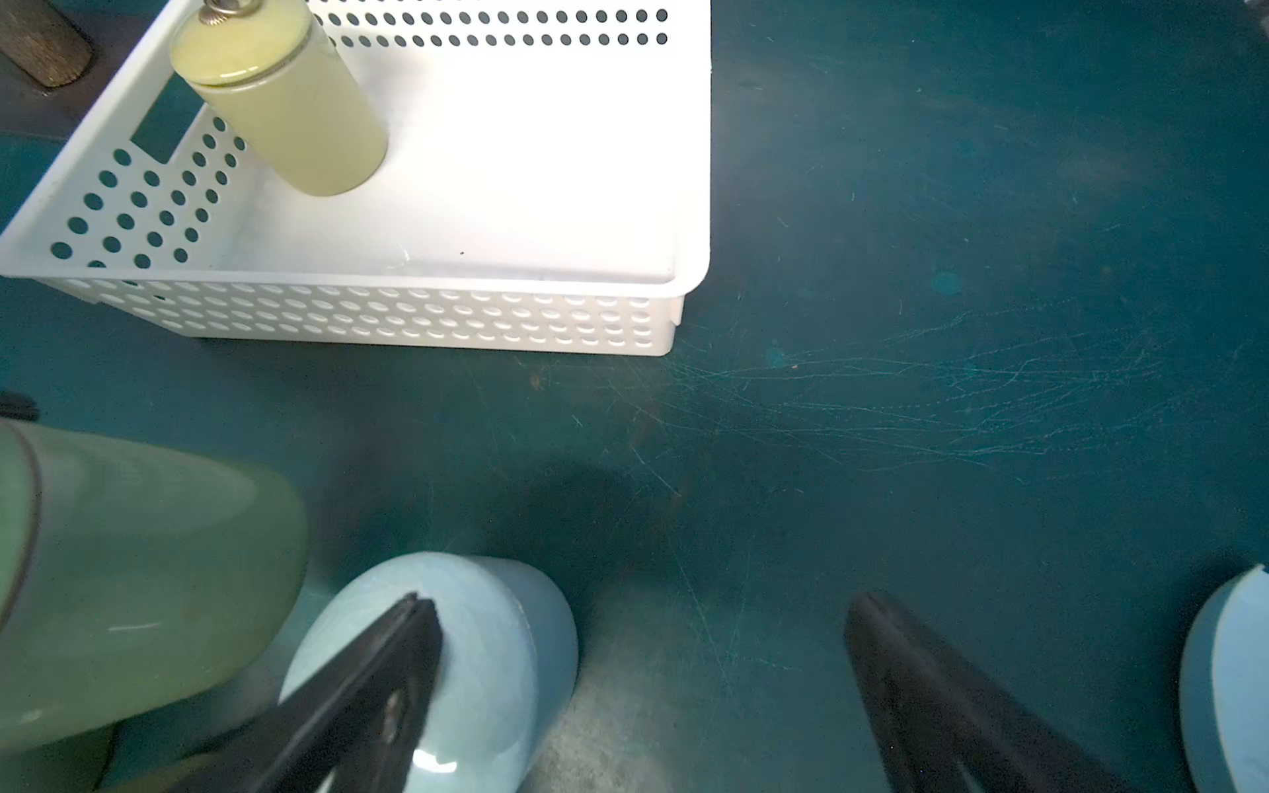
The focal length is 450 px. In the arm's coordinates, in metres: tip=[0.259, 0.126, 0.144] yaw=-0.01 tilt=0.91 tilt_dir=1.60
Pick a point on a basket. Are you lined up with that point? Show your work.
Basket: pixel (535, 158)
Where the gripper would land, going straight down: (647, 618)
Gap right in the image ≈ -0.082 m
Gap up in the image ≈ 0.286 m
Image right, in the arm's axes = (cos(yaw), sin(yaw)) = (cos(-0.01), sin(-0.01)) = (1.000, -0.010)
Image up, in the arm's axes = (-sin(yaw), cos(yaw)) = (0.010, 1.000)
Move = gap right · image right + gap up · image up = -0.082 · (1.000, -0.010) + 0.286 · (0.010, 1.000) = (-0.079, 0.287) m
New position = tip + move = (0.259, 0.126) + (-0.079, 0.287) = (0.180, 0.413) m
Length of the move = √((-0.079)² + 0.287²) = 0.298 m
Lined up (within 0.02 m)? 0.298 ≥ 0.02, so no
